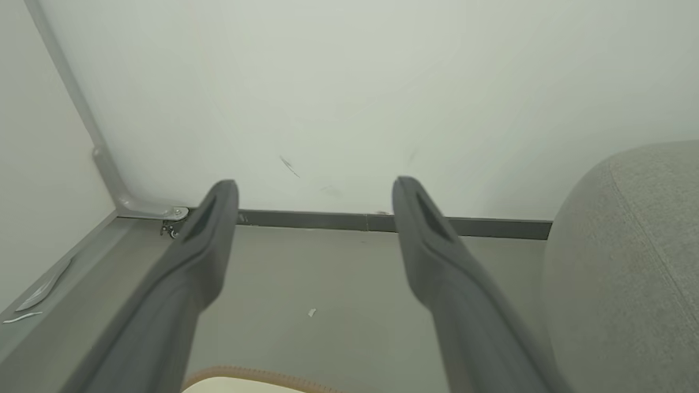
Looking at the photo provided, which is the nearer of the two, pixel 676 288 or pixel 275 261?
pixel 676 288

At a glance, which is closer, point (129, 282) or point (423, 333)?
point (423, 333)

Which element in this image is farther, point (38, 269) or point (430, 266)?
point (38, 269)

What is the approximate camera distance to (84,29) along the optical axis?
71.9 cm

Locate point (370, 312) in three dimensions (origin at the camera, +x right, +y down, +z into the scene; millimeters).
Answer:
(34, 205, 717)

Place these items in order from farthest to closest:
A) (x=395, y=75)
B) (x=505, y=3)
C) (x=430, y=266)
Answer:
(x=395, y=75) > (x=505, y=3) > (x=430, y=266)

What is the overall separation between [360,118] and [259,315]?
41.2cm

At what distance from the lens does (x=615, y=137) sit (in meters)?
0.677

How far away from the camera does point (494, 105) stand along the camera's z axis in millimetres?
678

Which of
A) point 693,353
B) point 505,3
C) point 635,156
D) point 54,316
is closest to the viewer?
point 693,353

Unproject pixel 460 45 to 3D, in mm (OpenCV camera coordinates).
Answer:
(171, -236, 630)

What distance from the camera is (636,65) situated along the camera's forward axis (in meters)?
0.607

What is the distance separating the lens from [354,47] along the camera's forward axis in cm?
65.7

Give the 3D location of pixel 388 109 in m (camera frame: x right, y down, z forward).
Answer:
(0.070, -0.156, 0.713)

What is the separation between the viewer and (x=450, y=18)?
60.8 centimetres

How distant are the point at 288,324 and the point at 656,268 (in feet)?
1.767

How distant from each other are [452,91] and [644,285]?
1.382ft

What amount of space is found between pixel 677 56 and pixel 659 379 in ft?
1.649

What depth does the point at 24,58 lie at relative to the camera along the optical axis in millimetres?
681

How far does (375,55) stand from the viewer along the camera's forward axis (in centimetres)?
66.0

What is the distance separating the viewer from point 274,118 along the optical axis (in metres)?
0.766

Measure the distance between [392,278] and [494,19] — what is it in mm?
473

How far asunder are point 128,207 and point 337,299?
0.573m
